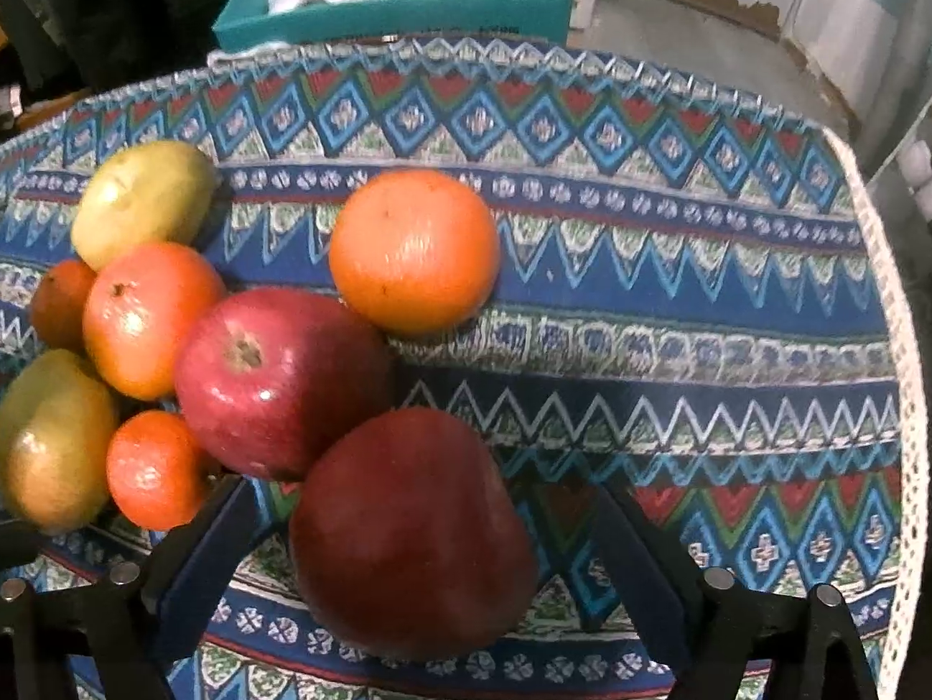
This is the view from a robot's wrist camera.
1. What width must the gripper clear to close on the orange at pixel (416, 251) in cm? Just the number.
6.2
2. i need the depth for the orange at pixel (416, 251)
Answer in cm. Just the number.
14.2
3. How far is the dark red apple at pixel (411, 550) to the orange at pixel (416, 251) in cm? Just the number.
9.3
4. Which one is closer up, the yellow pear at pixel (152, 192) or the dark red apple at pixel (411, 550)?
dark red apple
